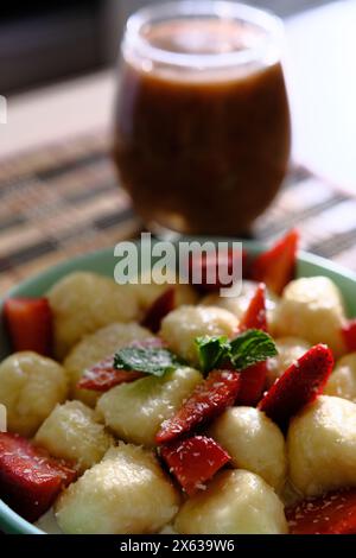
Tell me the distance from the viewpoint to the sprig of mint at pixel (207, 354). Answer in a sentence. The estimated depth of the sprig of mint at pixel (207, 354) from the camera is 13.7 inches.
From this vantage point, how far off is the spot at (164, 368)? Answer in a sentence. From where the picture was taken, the spot at (164, 368) is about 13.6 inches away.
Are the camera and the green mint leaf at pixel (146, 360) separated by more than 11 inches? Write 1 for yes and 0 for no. 1
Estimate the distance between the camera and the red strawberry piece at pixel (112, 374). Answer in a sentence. The depth of the red strawberry piece at pixel (112, 374) is 13.8 inches.
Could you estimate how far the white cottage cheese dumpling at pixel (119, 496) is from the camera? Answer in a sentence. The white cottage cheese dumpling at pixel (119, 496) has a depth from the camera of 12.5 inches.
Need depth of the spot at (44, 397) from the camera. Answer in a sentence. From the viewpoint of this photo, the spot at (44, 397) is 14.1 inches away.
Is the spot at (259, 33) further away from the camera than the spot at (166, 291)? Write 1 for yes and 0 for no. 1
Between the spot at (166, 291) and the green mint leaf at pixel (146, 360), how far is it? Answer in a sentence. From the green mint leaf at pixel (146, 360) to the spot at (166, 291) it is 1.9 inches.
